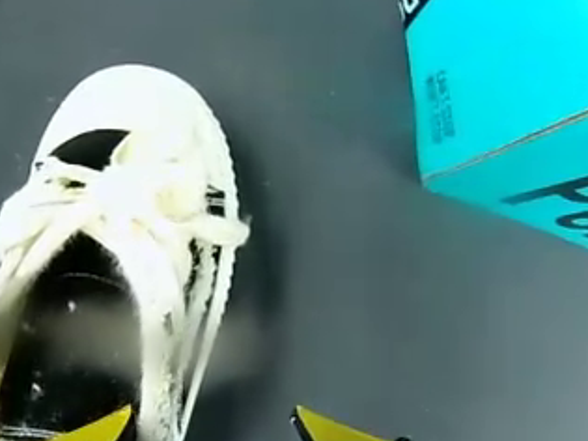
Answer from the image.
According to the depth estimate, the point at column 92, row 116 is 137 mm from the camera.
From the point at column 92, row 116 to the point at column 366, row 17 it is 215 mm.
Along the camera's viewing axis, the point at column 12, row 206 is 101 mm out.
